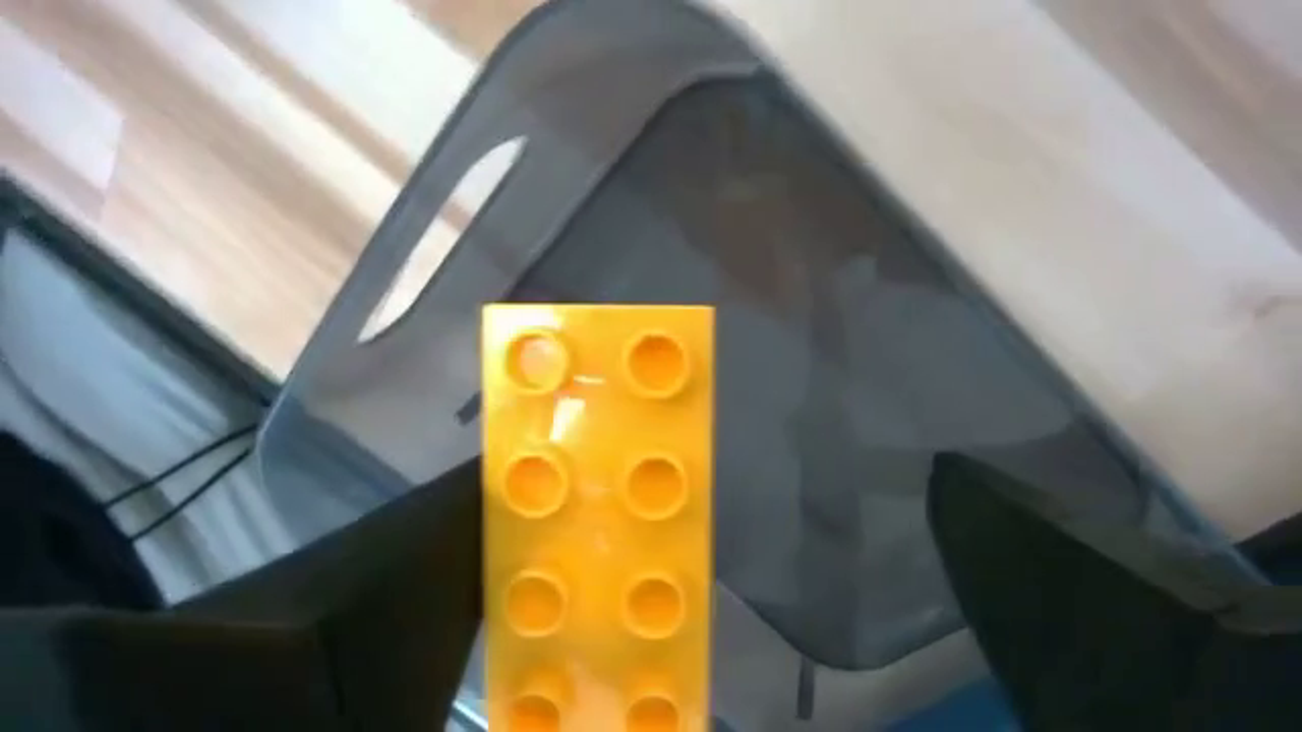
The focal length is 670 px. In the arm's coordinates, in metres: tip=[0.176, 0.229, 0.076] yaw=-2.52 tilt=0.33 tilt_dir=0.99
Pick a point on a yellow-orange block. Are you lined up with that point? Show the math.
Yellow-orange block: pixel (601, 507)
Going straight down, the gripper lands at: (723, 483)
Error right in the picture ~ -0.012 m
Error up in the picture ~ 0.010 m, after correcting for the viewing angle (in raw pixels, the point is below the landing spot)
Picture right, in the arm's axes = (cos(yaw), sin(yaw)) = (cos(-2.52), sin(-2.52)) = (-0.813, -0.582)
Picture up, in the arm's axes = (-sin(yaw), cos(yaw)) = (0.582, -0.813)
Move = error right * picture right + error up * picture up = -0.012 * (-0.813, -0.582) + 0.010 * (0.582, -0.813) = (0.016, -0.001) m
New position = tip + move = (0.176, 0.229) + (0.016, -0.001) = (0.192, 0.228) m
Distance to move = sqrt(0.016**2 + (-0.001)**2) = 0.016 m
Lined up (within 0.02 m)? 0.016 < 0.02, so yes
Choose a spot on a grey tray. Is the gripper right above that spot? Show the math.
Grey tray: pixel (855, 448)
Going straight down, the gripper lands at: (723, 483)
Error right in the picture ~ 0.023 m
Error up in the picture ~ -0.046 m, after correcting for the viewing angle (in raw pixels, the point is above the landing spot)
Picture right, in the arm's axes = (cos(yaw), sin(yaw)) = (cos(-2.52), sin(-2.52)) = (-0.813, -0.582)
Picture up, in the arm's axes = (-sin(yaw), cos(yaw)) = (0.582, -0.813)
Move = error right * picture right + error up * picture up = 0.023 * (-0.813, -0.582) + (-0.046) * (0.582, -0.813) = (-0.045, 0.024) m
New position = tip + move = (0.176, 0.229) + (-0.045, 0.024) = (0.131, 0.253) m
Distance to move = sqrt((-0.045)**2 + 0.024**2) = 0.051 m
Lined up (within 0.02 m)? 0.051 >= 0.02, so no
